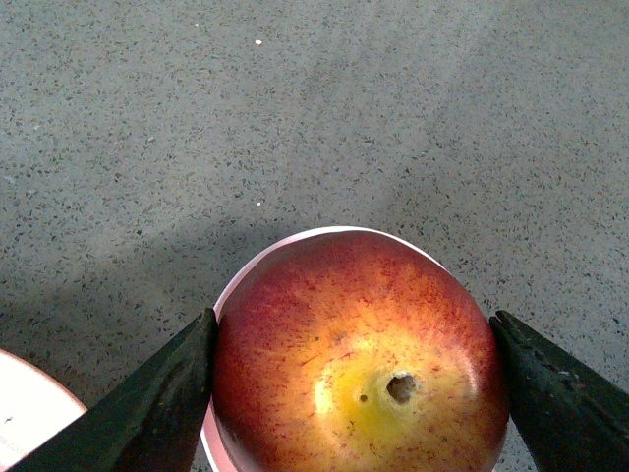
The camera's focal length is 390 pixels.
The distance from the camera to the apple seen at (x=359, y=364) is 7.8 cm.
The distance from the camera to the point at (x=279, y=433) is 7.5 cm.
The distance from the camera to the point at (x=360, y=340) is 7.9 cm.
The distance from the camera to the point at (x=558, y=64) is 32.5 cm.
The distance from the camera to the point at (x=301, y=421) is 7.5 cm.
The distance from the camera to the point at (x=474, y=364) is 8.3 cm.
